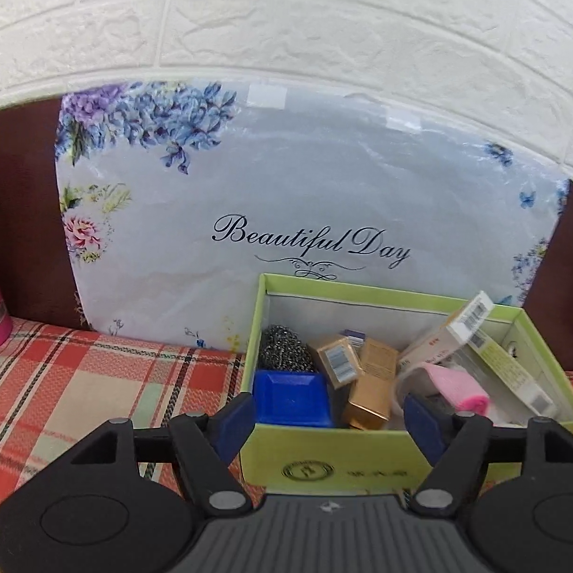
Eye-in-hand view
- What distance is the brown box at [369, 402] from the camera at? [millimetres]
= 244
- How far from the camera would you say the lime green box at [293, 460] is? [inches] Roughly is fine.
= 8
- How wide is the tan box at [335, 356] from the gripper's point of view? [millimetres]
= 28
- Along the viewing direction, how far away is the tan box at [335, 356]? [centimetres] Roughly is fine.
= 24
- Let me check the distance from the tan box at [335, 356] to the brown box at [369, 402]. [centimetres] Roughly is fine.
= 4
